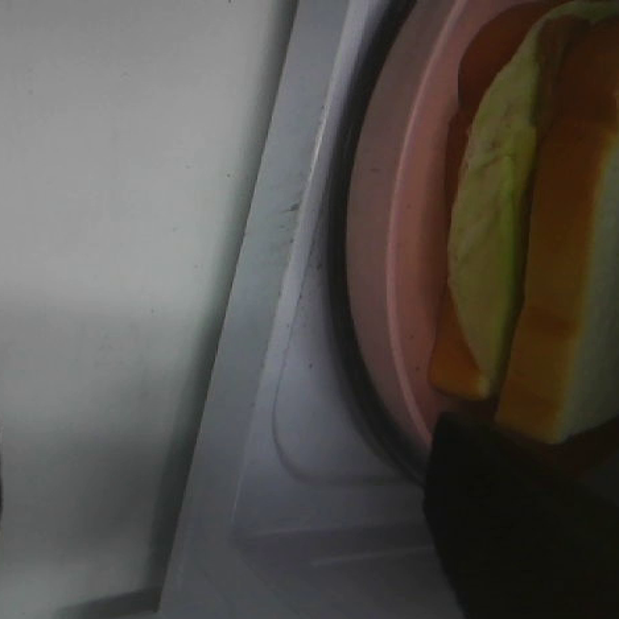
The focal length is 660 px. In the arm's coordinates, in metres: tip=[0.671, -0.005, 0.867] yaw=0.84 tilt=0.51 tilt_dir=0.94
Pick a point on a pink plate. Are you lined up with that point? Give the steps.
Pink plate: pixel (395, 207)
Where the gripper would land: (33, 286)
Error right in the image: about 0.082 m
Error up in the image: about 0.032 m
Image right, in the arm's axes = (cos(yaw), sin(yaw)) = (cos(0.84), sin(0.84)) = (0.667, 0.745)
Image up, in the arm's axes = (-sin(yaw), cos(yaw)) = (-0.745, 0.667)
Move = error right * image right + error up * image up = 0.082 * (0.667, 0.745) + 0.032 * (-0.745, 0.667) = (0.031, 0.082) m
New position = tip + move = (0.671, -0.005) + (0.031, 0.082) = (0.702, 0.077) m
Length of the move = sqrt(0.031^2 + 0.082^2) = 0.088 m
Lined up (within 0.02 m)? 0.088 >= 0.02, so no
